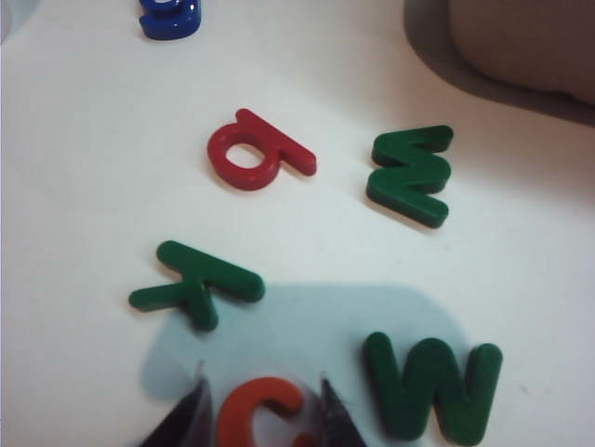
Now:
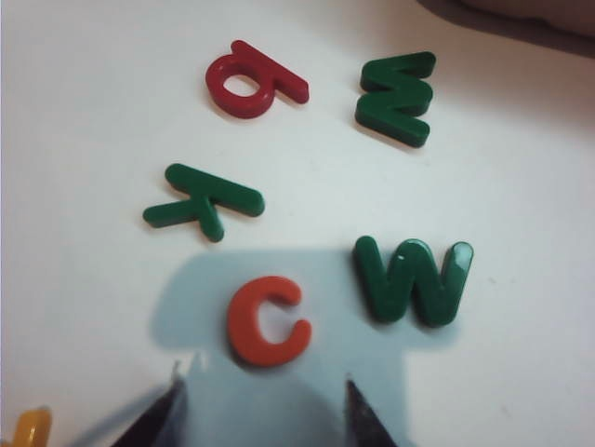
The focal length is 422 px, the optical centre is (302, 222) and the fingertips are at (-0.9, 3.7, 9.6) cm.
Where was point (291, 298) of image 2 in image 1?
[292, 406]
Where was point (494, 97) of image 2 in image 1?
[517, 174]
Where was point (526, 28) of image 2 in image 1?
[550, 101]
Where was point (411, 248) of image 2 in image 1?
[431, 349]
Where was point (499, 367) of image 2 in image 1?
out of view
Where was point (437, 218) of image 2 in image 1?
[459, 311]
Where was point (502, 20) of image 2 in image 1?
[524, 92]
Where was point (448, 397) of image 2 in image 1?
out of view
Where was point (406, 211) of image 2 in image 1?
[424, 302]
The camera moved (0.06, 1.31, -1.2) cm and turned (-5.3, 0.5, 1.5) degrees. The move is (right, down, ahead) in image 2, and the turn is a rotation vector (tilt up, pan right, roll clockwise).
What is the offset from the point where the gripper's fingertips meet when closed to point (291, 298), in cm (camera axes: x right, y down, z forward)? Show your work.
Same point in image 1: (292, 406)
Lens distortion: small
Corrected for the turn = (292, 406) rotated by (5.3, -0.5, -1.5) degrees = (293, 361)
Disparity in y = 361 − 298 = 63 px
Pixels from centre = 361 − 222 = 139 px
Depth = (focal length × move down − pixels from centre × move ahead) / disparity = (422 × 1.31 − 139 × (-1.2)) / 63 = (552.82 − (-166.8)) / 63 = 719.62 / 63 = 11.4 cm
Right of the camera = (x − centre x) × depth / focal length = (291 − 302) × 11.4 / 422 = -0.3 cm
Down from the camera = (y − centre y) × depth / focal length = (298 − 222) × 11.4 / 422 = 2.1 cm
From the fingertips = (right, down, depth) − fingertips = (-0.3, 2.1, 11.4) − (-0.9, 3.7, 9.6) = (0.6, -1.6, 1.8) cm
Between the fingers? no
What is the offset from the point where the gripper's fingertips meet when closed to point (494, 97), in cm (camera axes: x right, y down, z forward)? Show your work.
Same point in image 1: (517, 174)
Lens distortion: small
Corrected for the turn = (517, 174) rotated by (5.3, -0.5, -1.5) degrees = (514, 129)
Disparity in y = 129 − 97 = 32 px
Pixels from centre = 129 − 222 = -93 px
Depth = (focal length × move down − pixels from centre × move ahead) / disparity = (422 × 1.31 − (-93) × (-1.2)) / 32 = (552.82 − 111.6) / 32 = 441.22 / 32 = 13.8 cm
Right of the camera = (x − centre x) × depth / focal length = (494 − 302) × 13.8 / 422 = 6.3 cm
Down from the camera = (y − centre y) × depth / focal length = (97 − 222) × 13.8 / 422 = -4.1 cm
From the fingertips = (right, down, depth) − fingertips = (6.3, -4.1, 13.8) − (-0.9, 3.7, 9.6) = (7.2, -7.8, 4.2) cm
Between the fingers? no
